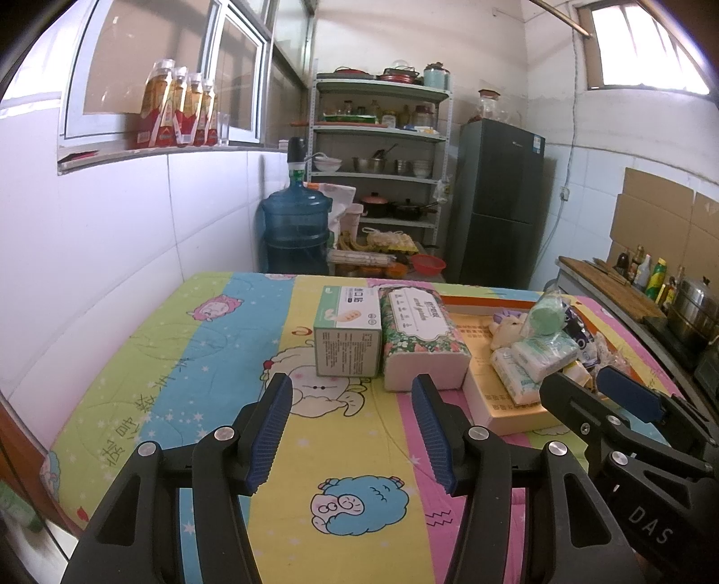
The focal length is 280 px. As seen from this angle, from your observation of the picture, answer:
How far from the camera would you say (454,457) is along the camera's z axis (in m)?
0.067

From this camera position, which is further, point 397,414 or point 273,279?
point 273,279

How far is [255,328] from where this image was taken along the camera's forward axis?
1.186 feet

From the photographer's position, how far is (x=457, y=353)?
0.251 metres

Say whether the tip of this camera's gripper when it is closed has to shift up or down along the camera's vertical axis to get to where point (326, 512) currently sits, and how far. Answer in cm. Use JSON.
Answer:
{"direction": "down", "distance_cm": 11.7}

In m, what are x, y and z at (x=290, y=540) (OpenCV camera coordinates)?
(-0.045, 0.165, 0.141)

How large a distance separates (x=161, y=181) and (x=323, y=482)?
532 mm

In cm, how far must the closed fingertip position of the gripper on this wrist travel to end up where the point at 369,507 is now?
12.3

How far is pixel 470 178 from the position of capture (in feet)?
5.704

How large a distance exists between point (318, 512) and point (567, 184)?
2.336m

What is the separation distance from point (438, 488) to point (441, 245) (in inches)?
89.82

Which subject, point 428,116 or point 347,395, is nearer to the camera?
point 347,395

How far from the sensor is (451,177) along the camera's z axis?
6.730 feet

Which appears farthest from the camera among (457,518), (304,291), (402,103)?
(402,103)

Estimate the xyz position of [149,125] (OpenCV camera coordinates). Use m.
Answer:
(-0.364, -0.324, 0.307)

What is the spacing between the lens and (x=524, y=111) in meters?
1.731

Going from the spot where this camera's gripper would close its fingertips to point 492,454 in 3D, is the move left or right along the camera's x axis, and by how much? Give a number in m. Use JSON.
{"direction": "right", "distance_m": 0.039}

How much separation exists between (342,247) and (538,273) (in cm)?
167.3

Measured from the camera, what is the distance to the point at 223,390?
261 mm

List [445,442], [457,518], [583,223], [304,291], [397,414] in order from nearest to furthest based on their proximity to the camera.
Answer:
[445,442], [457,518], [397,414], [304,291], [583,223]

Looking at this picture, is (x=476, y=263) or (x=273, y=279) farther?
(x=476, y=263)

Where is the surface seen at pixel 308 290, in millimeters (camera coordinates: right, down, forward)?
(-78, -28, 464)

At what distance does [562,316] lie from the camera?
25.8cm

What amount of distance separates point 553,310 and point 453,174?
7.221ft

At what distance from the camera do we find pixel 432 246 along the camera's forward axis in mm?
2075

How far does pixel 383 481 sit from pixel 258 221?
0.996 meters

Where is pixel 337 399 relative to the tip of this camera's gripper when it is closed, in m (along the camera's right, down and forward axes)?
(-0.016, 0.056, 0.135)
